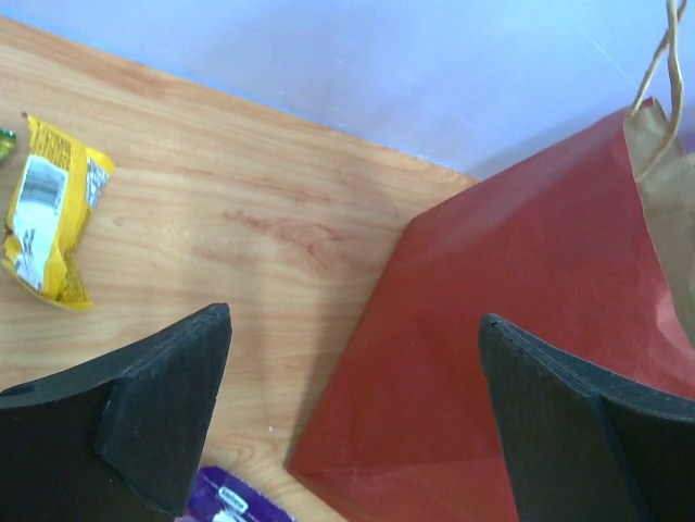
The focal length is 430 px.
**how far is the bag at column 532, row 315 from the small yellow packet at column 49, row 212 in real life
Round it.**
0.28 m

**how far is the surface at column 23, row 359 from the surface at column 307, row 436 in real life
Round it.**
0.19 m

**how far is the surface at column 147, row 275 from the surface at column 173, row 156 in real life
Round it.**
0.11 m

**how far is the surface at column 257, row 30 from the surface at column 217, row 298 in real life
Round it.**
0.22 m

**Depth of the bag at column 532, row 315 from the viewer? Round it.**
0.24 m

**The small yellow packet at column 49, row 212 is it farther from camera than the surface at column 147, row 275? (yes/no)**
No

